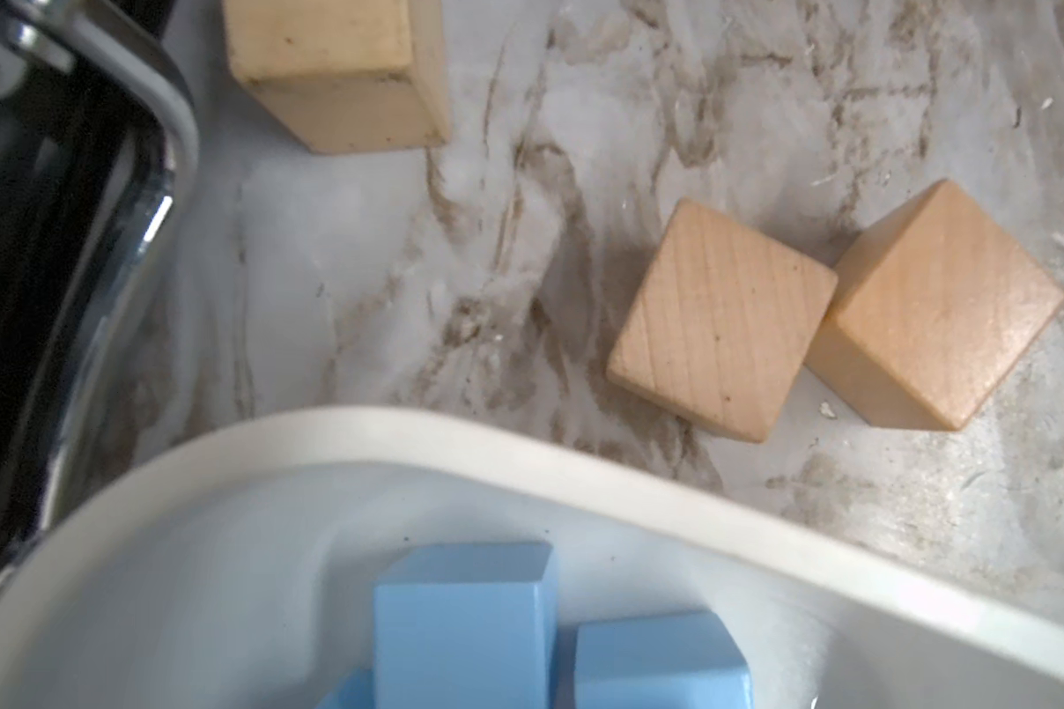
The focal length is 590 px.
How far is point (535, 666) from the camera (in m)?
0.098
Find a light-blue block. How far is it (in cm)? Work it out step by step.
Position in the image: (464, 602)
Edge pixels: (374, 657), (552, 654)
Apparent size = sqrt((552 - 374)^2 + (657 - 654)^2) = 178 px
Physical size: about 2.9 cm
Depth = focal length * physical size / apparent size = 590 * 2.9 / 178 = 9.6 cm
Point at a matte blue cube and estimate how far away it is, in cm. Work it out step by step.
Position in the image: (657, 672)
Edge pixels: (575, 707), (751, 697)
Apparent size = sqrt((751 - 575)^2 + (707 - 697)^2) = 176 px
Physical size: about 3.0 cm
Depth = focal length * physical size / apparent size = 590 * 3.0 / 176 = 10.1 cm
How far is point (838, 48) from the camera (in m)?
0.125
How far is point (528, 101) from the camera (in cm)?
12.5
